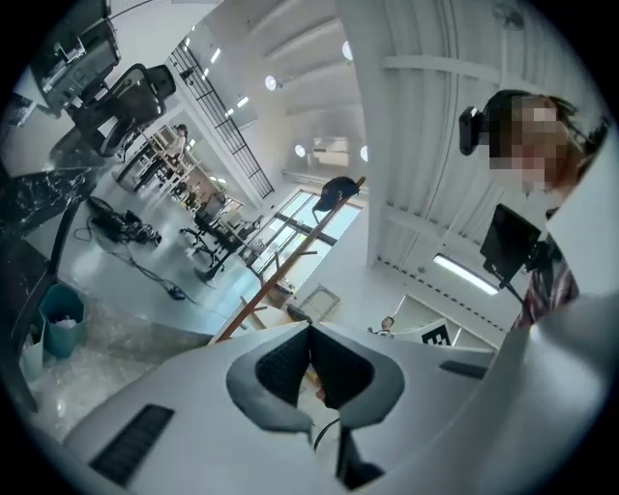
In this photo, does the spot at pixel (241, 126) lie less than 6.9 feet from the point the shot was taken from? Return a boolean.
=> False
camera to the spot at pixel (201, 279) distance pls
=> 5.3 feet
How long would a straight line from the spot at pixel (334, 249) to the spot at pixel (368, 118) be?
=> 11.4 feet
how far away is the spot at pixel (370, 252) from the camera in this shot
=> 10.4 feet
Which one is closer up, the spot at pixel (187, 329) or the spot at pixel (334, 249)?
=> The spot at pixel (187, 329)
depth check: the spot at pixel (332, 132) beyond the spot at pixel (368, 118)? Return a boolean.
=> True
